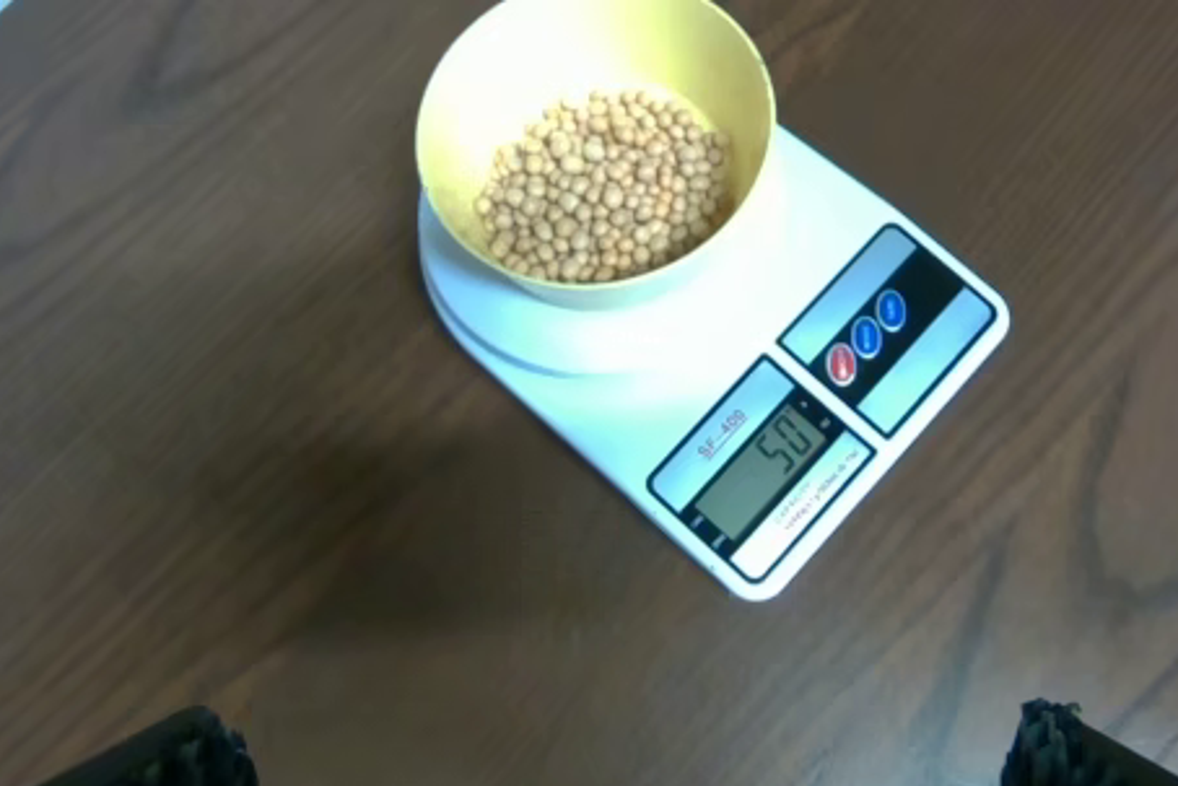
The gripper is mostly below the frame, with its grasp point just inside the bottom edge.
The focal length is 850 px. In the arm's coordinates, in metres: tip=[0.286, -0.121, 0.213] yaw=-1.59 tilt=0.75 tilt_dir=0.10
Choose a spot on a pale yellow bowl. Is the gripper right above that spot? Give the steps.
Pale yellow bowl: pixel (548, 50)
Where the gripper would land: (693, 734)
Gap right in the image ≈ -0.047 m
Gap up in the image ≈ 0.239 m
Image right, in the arm's axes = (cos(yaw), sin(yaw)) = (cos(-1.59), sin(-1.59)) = (-0.019, -1.000)
Image up, in the arm's axes = (-sin(yaw), cos(yaw)) = (1.000, -0.019)
Move = gap right × image right + gap up × image up = -0.047 × (-0.019, -1.000) + 0.239 × (1.000, -0.019) = (0.240, 0.042) m
New position = tip + move = (0.286, -0.121) + (0.240, 0.042) = (0.526, -0.079) m
Distance to move = √(0.240² + 0.042²) = 0.244 m
Lined up (within 0.02 m)? 0.244 ≥ 0.02, so no
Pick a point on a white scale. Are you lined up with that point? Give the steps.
White scale: pixel (743, 393)
Where the gripper would land: (693, 734)
Gap right in the image ≈ 0.021 m
Gap up in the image ≈ 0.121 m
Image right, in the arm's axes = (cos(yaw), sin(yaw)) = (cos(-1.59), sin(-1.59)) = (-0.019, -1.000)
Image up, in the arm's axes = (-sin(yaw), cos(yaw)) = (1.000, -0.019)
Move = gap right × image right + gap up × image up = 0.021 × (-0.019, -1.000) + 0.121 × (1.000, -0.019) = (0.121, -0.023) m
New position = tip + move = (0.286, -0.121) + (0.121, -0.023) = (0.407, -0.144) m
Distance to move = √(0.121² + (-0.023)²) = 0.123 m
Lined up (within 0.02 m)? 0.123 ≥ 0.02, so no
